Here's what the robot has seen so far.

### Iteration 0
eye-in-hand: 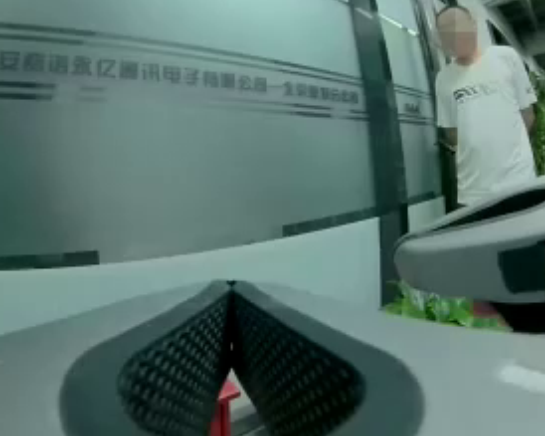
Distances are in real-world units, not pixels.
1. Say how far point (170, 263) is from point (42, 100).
roughly 574 mm
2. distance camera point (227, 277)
roughly 975 mm

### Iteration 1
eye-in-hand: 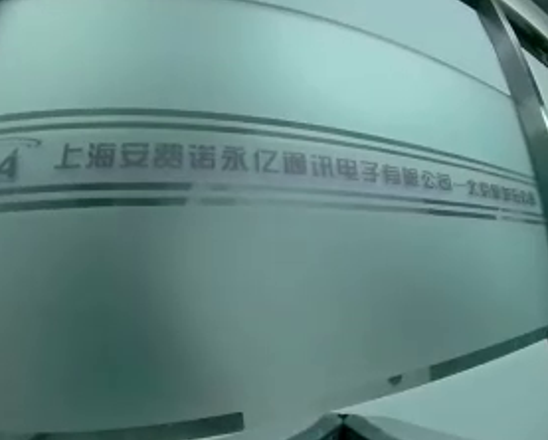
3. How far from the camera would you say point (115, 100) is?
roughly 617 mm

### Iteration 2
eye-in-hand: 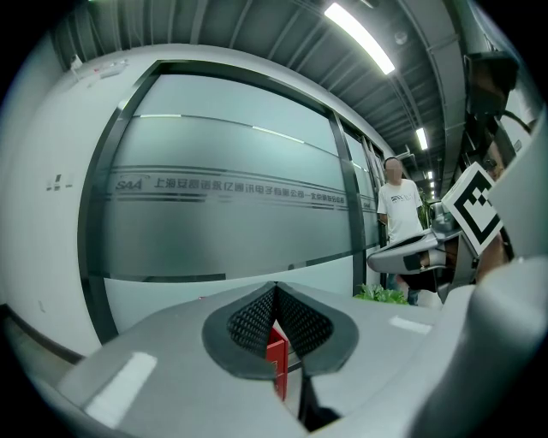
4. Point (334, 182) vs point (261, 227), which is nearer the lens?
point (261, 227)
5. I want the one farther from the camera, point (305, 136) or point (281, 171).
point (305, 136)
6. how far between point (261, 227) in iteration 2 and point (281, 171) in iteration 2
roughly 451 mm
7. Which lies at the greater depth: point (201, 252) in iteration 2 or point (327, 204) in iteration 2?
point (327, 204) in iteration 2
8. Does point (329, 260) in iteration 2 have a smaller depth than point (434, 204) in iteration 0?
yes
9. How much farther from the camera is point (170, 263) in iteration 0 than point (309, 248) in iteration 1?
232 mm
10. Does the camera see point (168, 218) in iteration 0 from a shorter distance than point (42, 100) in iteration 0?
no
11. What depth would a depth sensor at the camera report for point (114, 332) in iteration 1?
roughly 492 mm
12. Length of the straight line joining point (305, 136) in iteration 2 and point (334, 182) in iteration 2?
roughly 531 mm
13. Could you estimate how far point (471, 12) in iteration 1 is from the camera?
roughly 1227 mm
